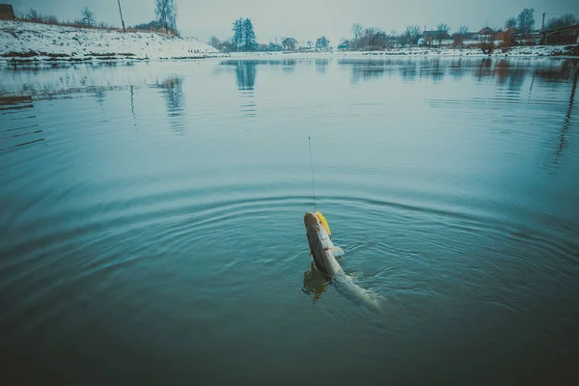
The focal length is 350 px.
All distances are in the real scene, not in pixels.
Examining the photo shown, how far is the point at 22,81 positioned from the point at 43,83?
276cm

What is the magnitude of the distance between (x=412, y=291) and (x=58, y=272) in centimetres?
571

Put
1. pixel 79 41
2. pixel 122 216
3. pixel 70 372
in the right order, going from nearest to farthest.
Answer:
pixel 70 372
pixel 122 216
pixel 79 41

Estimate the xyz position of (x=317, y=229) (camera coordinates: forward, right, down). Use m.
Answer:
(4.88, 0.39, 0.50)

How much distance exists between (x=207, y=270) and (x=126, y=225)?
2.61 m

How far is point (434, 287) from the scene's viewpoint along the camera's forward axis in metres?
5.41

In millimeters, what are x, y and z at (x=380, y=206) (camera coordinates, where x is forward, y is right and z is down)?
(8094, 2089, 298)

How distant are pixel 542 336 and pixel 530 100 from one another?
65.5 ft

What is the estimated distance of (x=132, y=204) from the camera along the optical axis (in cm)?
848

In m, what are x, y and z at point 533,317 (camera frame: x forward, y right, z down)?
(4.70, 3.24, 1.66)

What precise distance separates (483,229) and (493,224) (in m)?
0.33

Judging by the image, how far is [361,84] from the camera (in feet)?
98.5

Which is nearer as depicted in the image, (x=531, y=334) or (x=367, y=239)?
(x=531, y=334)

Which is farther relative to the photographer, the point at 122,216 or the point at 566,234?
the point at 122,216

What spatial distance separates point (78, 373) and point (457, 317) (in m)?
4.79

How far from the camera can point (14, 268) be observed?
5980 mm

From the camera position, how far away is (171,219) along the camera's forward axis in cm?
765

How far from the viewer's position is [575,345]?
13.9ft

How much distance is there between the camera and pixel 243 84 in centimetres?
3234

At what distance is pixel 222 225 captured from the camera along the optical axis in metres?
7.42

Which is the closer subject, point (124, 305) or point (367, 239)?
point (124, 305)

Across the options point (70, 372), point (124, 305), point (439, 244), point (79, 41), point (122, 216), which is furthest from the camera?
point (79, 41)

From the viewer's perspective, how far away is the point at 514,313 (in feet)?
15.8
